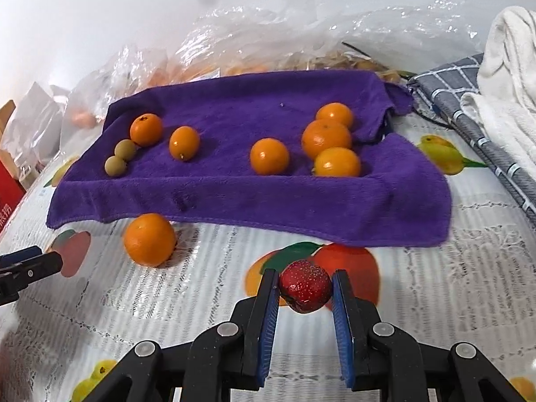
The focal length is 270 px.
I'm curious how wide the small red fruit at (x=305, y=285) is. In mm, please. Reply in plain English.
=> The small red fruit at (x=305, y=285) is approximately 23 mm in width.
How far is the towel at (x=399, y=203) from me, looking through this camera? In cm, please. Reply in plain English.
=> The camera sees the towel at (x=399, y=203) at a depth of 16.3 cm.
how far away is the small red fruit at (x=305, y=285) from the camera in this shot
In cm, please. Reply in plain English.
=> The camera is separated from the small red fruit at (x=305, y=285) by 11.1 cm.
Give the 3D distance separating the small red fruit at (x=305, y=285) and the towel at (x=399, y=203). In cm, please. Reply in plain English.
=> The straight-line distance between the small red fruit at (x=305, y=285) and the towel at (x=399, y=203) is 8.6 cm.
